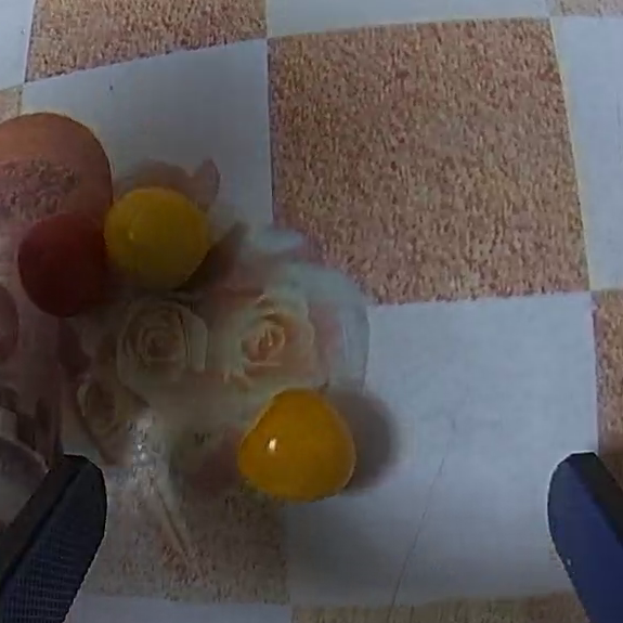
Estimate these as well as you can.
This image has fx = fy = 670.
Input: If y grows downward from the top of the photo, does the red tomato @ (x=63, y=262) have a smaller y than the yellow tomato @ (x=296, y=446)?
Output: yes
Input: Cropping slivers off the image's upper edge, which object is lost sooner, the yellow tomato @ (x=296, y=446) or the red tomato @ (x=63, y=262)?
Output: the red tomato
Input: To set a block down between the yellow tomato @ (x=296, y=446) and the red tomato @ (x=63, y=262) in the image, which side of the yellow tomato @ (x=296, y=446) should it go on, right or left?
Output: left
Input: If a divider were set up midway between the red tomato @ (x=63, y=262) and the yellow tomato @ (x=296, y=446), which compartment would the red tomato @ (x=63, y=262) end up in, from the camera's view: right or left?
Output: left
